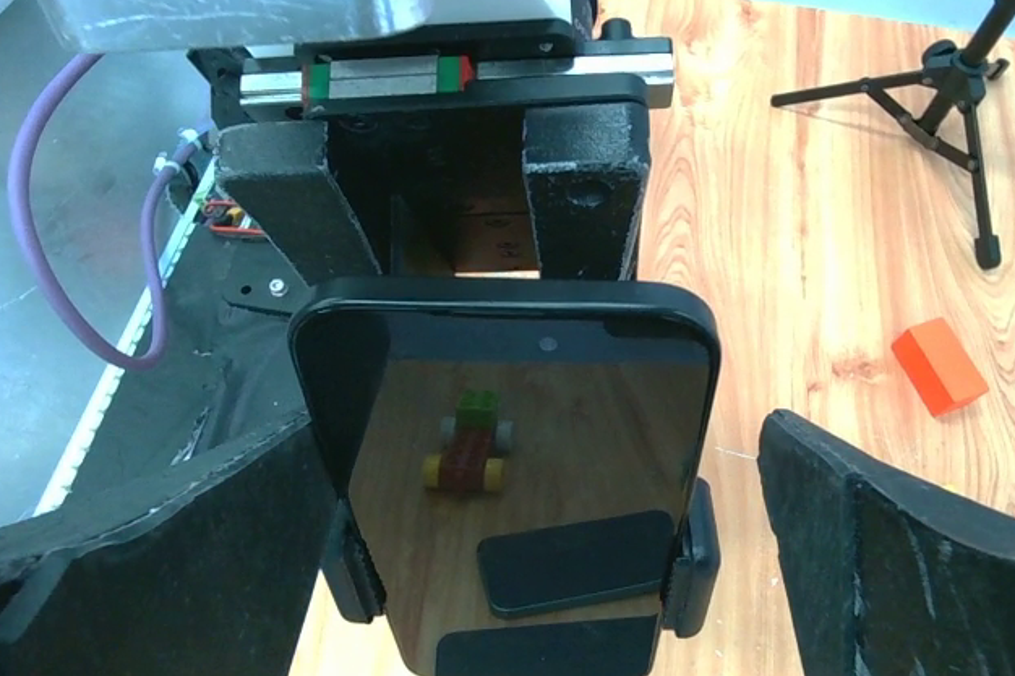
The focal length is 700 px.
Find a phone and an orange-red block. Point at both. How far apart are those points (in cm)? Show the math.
Phone: pixel (511, 394), depth ≈ 12.0 cm
Orange-red block: pixel (946, 378), depth ≈ 39.5 cm
Difference in the image plane ≈ 22.2 cm
Depth difference = 39.5 - 12.0 = 27.5 cm
Total distance = √(difference in the image plane² + depth difference²) = √(22.2² + 27.5²) = 35.3 cm
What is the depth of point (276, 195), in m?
0.122
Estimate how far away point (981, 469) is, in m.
0.398
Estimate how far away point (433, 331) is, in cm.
11.1
